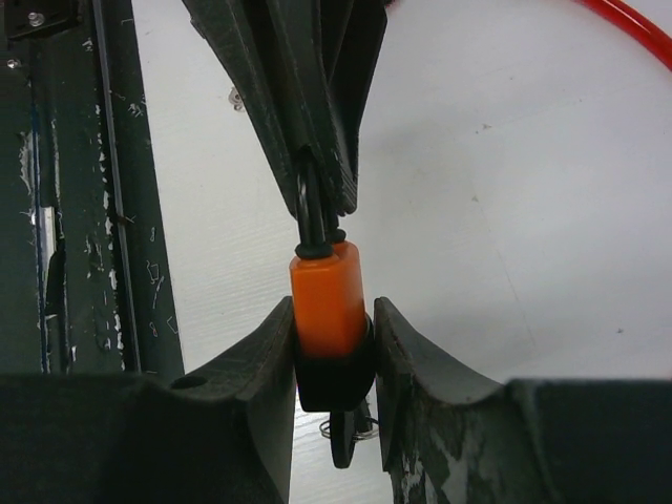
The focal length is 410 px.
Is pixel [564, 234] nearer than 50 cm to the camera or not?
Yes.
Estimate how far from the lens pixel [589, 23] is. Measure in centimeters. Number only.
33.0
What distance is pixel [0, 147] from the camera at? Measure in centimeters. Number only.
36.0
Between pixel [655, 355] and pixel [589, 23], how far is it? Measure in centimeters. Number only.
26.2
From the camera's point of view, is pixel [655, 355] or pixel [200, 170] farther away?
pixel [200, 170]
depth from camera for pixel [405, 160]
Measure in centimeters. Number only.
31.7
